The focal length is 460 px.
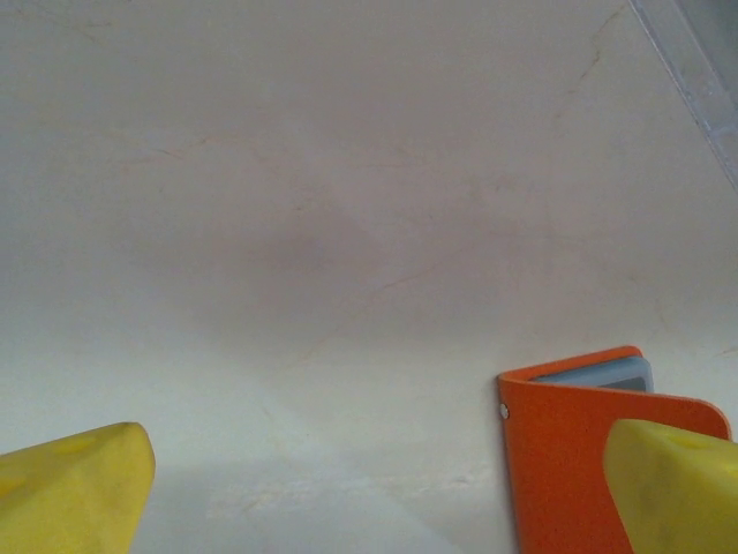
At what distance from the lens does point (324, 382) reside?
7.01 inches

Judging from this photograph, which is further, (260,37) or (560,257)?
(560,257)

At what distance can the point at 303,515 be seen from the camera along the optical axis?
0.586ft

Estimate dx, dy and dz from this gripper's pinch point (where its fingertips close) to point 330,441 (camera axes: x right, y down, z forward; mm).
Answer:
(-17, 31, 86)

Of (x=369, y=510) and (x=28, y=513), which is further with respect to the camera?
(x=369, y=510)

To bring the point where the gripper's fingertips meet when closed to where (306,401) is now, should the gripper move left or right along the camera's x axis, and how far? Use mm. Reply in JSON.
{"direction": "left", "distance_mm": 26}

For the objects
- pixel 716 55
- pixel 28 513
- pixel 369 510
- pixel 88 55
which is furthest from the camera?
pixel 716 55

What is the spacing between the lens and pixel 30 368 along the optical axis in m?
0.158

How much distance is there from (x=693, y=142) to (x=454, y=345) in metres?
0.145

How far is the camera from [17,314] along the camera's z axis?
15.7cm

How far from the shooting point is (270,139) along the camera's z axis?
0.170 meters

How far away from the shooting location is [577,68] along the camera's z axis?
7.58 inches

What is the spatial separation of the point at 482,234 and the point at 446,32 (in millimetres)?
83

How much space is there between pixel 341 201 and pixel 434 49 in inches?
2.84

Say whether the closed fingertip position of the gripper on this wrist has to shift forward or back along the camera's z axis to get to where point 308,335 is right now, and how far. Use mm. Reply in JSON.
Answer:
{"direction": "forward", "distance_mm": 82}

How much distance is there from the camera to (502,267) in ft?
0.624

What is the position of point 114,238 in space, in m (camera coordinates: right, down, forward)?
(-0.091, -0.014, 0.161)

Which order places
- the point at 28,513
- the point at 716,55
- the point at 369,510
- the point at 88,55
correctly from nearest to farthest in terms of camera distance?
1. the point at 28,513
2. the point at 88,55
3. the point at 369,510
4. the point at 716,55

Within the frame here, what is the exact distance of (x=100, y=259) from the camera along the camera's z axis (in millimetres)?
161

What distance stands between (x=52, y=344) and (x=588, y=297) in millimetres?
213

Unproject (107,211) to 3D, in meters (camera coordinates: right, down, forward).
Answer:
(-0.093, -0.023, 0.161)

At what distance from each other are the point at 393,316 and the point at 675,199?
0.141 m

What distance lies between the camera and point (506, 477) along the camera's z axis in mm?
195

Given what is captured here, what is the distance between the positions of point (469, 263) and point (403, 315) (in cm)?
3.5

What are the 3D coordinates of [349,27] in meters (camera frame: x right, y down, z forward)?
(-0.008, -0.096, 0.174)

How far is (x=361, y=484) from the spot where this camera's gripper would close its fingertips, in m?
0.102

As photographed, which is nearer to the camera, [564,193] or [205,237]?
[205,237]
